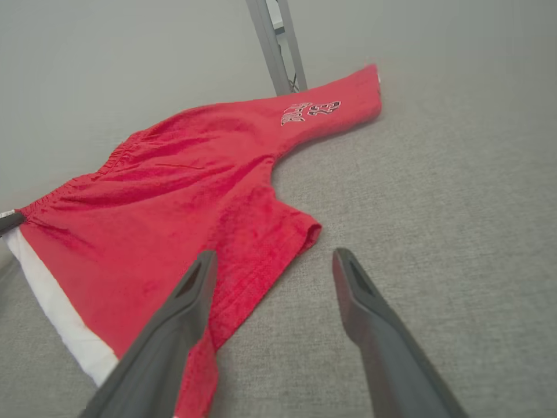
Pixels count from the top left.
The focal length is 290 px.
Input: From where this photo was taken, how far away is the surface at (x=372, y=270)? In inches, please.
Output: 5.6
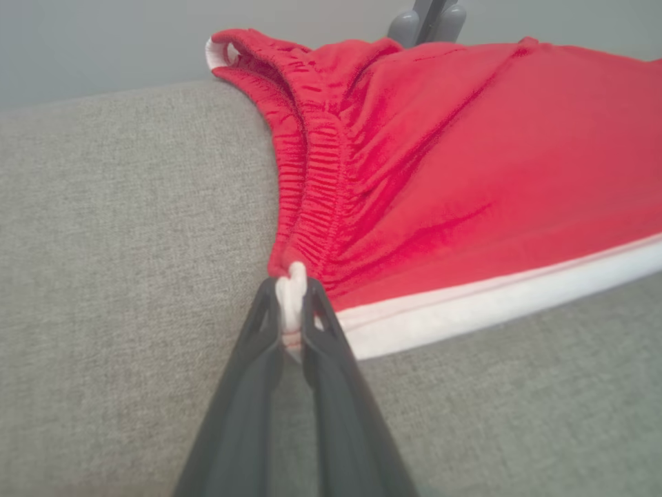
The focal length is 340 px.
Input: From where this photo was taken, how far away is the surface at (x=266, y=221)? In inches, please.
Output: 5.7
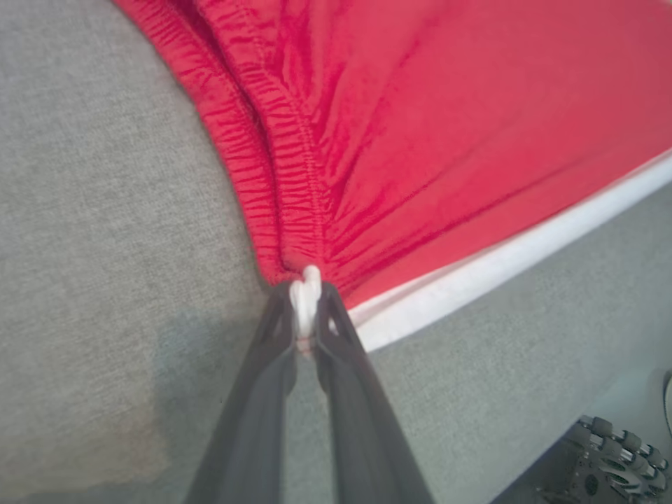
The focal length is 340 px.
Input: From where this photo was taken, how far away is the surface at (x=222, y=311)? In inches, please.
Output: 4.5
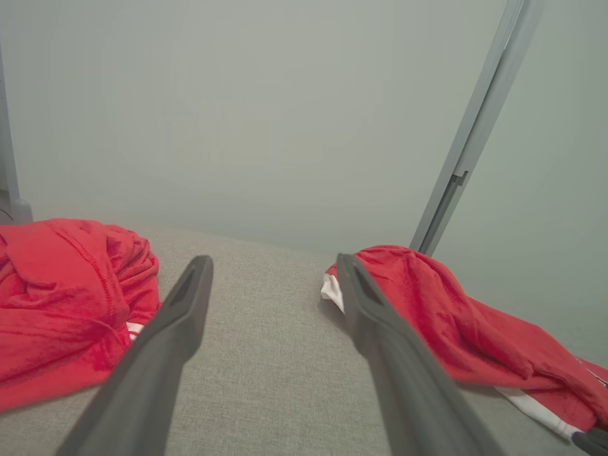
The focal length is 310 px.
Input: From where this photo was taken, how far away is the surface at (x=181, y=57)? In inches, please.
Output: 22.3
